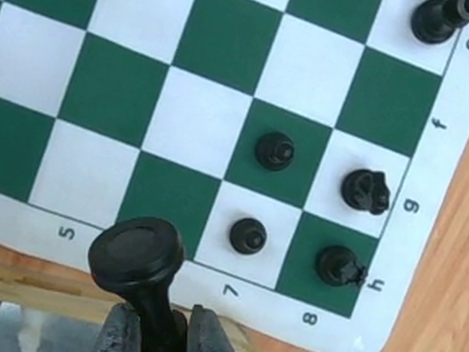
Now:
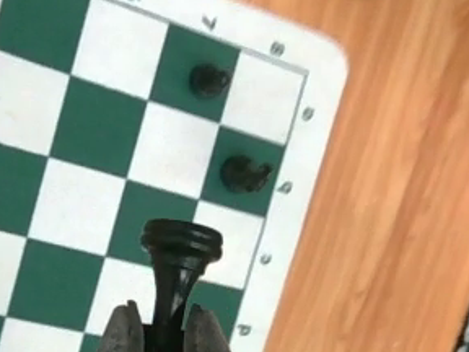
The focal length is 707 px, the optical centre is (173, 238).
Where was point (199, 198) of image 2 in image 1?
out of view
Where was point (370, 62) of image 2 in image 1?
out of view
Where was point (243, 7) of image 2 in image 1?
out of view
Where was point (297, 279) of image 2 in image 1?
out of view
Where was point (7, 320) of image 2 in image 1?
out of view
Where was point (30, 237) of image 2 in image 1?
out of view
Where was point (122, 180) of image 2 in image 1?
out of view
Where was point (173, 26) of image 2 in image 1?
out of view
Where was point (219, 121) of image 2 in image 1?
out of view
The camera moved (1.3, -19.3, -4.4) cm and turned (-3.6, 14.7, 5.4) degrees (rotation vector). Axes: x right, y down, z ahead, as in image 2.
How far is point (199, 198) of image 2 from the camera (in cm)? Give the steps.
Same point in image 1: out of view, so can't triangulate
Depth ≈ 33.8 cm
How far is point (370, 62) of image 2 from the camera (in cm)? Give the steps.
Same point in image 1: out of view, so can't triangulate
Depth ≈ 35.7 cm
